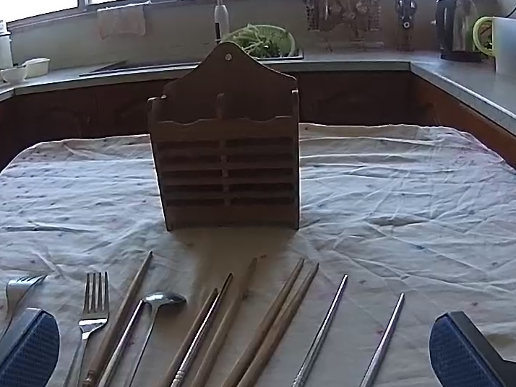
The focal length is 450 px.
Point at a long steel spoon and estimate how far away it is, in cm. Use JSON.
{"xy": [136, 378], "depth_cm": 26.5}
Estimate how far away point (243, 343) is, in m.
0.295
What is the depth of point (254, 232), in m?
0.446
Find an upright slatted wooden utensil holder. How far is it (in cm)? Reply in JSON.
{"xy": [226, 158], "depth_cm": 43.1}
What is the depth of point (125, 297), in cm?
34.8
